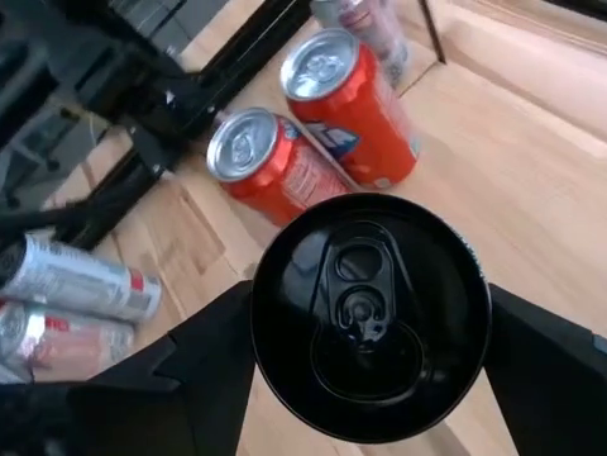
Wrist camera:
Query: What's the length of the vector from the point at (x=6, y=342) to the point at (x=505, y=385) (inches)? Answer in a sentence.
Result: The real-world distance between the point at (x=6, y=342) and the point at (x=505, y=385) is approximately 18.1 inches.
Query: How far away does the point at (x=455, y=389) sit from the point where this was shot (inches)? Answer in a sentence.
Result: The point at (x=455, y=389) has a depth from the camera of 3.4 inches.
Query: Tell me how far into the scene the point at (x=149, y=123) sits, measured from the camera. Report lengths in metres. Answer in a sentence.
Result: Relative to the camera, the point at (x=149, y=123) sits at a depth of 0.528 metres.
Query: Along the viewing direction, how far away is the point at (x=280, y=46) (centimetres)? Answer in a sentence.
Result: Along the camera's viewing axis, the point at (x=280, y=46) is 55.5 centimetres out.
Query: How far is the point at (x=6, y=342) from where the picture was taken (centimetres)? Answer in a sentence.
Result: Looking through the camera, the point at (x=6, y=342) is about 40.5 centimetres away.
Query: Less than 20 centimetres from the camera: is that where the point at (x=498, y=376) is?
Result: Yes.
